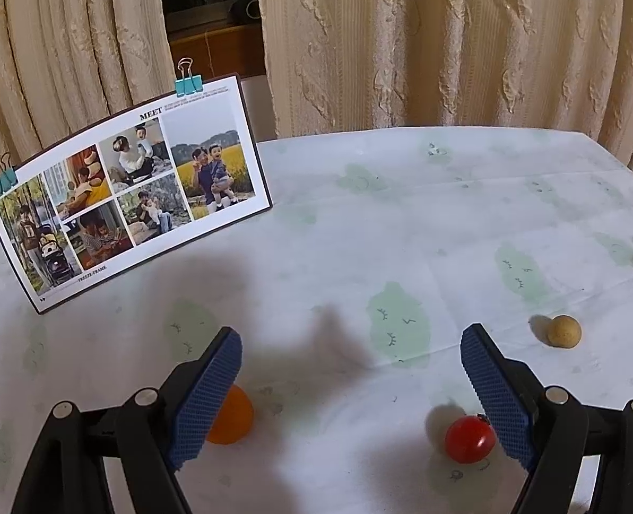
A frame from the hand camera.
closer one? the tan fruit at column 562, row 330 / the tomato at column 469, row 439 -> tomato
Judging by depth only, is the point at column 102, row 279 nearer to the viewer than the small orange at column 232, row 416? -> no
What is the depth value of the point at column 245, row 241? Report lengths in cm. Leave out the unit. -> 30.4
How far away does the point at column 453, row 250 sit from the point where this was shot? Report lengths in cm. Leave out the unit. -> 26.9
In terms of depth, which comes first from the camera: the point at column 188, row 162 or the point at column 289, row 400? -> point at column 289, row 400
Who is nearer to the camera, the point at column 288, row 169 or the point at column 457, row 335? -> point at column 457, row 335
